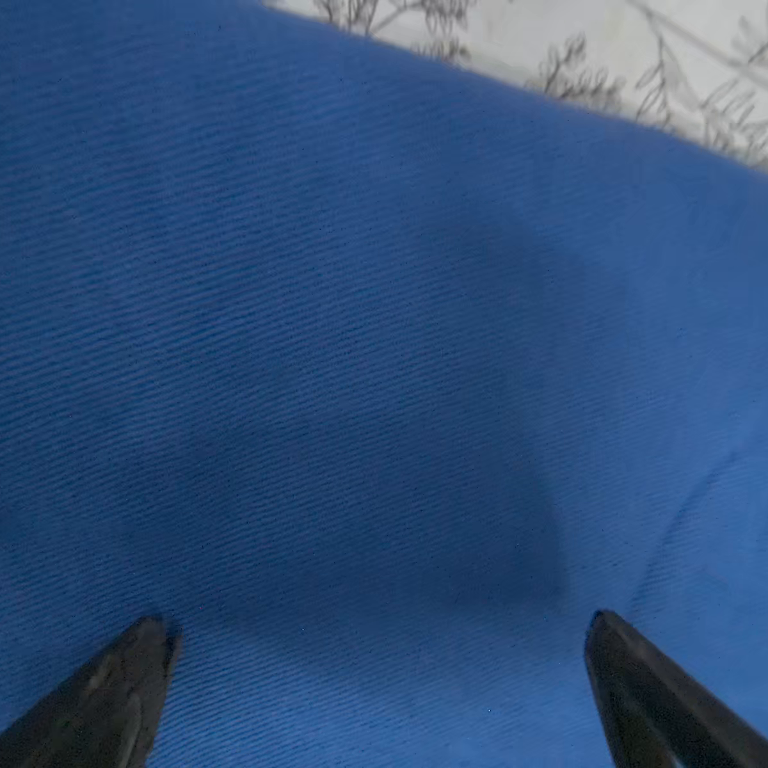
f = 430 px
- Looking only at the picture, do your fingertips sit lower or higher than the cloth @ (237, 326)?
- lower
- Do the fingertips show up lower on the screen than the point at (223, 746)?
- no
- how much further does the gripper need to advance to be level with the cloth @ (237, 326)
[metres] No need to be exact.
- 0.02 m
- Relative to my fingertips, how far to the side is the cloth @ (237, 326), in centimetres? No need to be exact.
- 3 cm left
